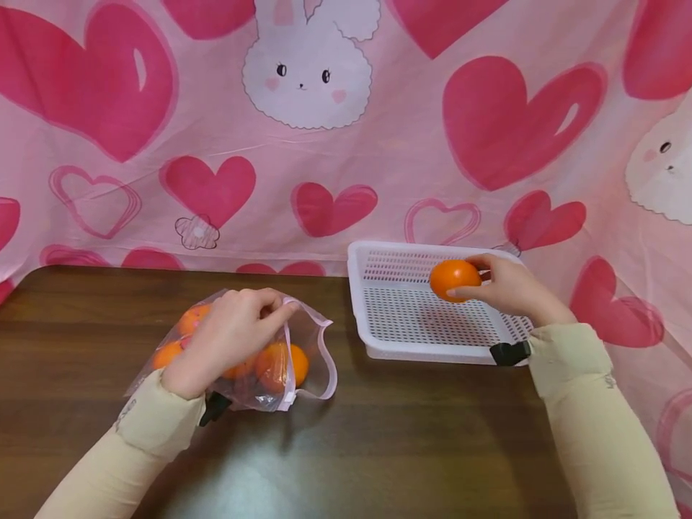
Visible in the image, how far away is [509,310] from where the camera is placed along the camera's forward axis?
1.483 feet

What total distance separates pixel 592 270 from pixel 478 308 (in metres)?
0.20

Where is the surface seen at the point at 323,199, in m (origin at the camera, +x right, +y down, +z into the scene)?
(-0.041, -0.117, 0.578)

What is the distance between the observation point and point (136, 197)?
0.53 meters

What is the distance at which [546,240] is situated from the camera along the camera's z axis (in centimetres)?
70.3

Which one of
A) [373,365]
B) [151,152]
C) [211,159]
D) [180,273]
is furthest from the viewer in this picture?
[180,273]

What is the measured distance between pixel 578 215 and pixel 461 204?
0.20 meters

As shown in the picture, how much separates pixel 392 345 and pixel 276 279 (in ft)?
1.09

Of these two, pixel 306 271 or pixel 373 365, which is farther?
pixel 306 271

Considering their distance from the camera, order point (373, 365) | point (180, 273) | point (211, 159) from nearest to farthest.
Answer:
point (211, 159)
point (373, 365)
point (180, 273)

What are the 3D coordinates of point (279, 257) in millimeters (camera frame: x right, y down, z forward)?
(-135, -5, 665)

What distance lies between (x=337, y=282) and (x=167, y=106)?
0.47m

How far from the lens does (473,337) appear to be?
26.04 inches

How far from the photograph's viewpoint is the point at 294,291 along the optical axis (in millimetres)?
694

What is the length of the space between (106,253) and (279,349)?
0.46 metres

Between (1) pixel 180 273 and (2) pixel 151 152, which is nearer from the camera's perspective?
(2) pixel 151 152

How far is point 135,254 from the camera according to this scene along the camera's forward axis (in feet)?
2.06

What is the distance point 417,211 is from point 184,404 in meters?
0.51

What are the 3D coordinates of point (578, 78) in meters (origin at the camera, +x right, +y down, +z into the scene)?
(0.319, -0.280, 0.505)

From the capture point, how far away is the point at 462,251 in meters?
0.72

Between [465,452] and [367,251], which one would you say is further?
[367,251]

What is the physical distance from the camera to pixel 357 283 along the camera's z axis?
58.1 centimetres

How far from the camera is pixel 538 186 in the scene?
25.34 inches
